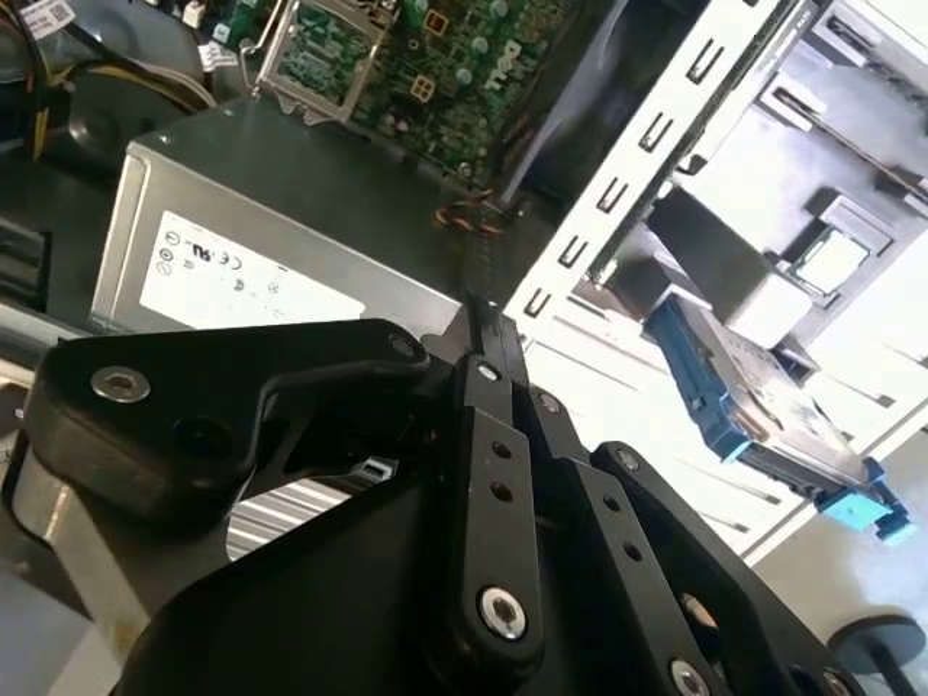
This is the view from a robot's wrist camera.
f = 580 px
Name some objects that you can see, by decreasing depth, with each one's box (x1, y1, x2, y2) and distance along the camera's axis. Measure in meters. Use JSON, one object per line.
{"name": "green circuit board", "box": [280, 0, 581, 188], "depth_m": 0.308}
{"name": "grey metal power supply", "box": [91, 99, 463, 335], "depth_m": 0.203}

